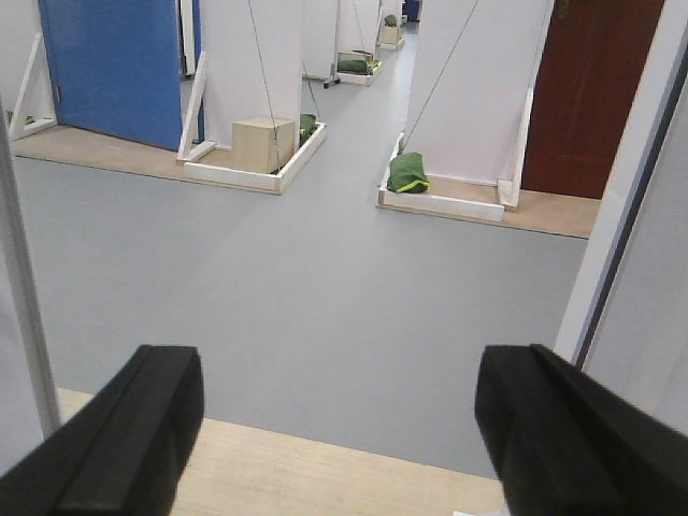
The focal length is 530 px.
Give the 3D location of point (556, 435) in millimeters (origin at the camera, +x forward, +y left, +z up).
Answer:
(95, -37, -35)

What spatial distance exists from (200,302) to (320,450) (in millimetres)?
794

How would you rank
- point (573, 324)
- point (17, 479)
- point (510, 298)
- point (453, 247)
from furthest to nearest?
point (453, 247), point (510, 298), point (573, 324), point (17, 479)

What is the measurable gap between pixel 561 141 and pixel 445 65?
2.580 ft

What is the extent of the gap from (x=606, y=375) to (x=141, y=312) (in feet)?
5.484

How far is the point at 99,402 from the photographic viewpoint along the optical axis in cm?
10.4

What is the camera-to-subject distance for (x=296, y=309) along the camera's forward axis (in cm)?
190.7

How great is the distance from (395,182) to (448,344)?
1.195 metres

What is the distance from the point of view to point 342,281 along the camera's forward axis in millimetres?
2108

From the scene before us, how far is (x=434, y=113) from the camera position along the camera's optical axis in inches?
121.87

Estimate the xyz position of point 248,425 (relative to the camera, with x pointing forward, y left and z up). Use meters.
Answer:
(1.400, 0.247, -0.482)

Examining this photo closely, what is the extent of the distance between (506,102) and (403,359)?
1871 mm

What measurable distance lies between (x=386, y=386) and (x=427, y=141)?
192.6 centimetres

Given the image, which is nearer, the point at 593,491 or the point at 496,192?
the point at 593,491

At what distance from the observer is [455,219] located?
272.9cm

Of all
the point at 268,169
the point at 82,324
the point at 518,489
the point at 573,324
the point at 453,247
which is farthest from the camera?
the point at 268,169

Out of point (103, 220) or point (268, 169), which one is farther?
point (268, 169)

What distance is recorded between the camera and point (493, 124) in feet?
10.050

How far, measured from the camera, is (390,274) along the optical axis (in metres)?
2.194

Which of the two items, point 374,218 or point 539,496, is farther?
point 374,218

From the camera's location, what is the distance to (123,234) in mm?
2316

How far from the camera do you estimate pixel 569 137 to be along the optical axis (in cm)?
302.5

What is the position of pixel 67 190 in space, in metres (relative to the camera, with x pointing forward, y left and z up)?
(2.699, 1.382, 0.249)
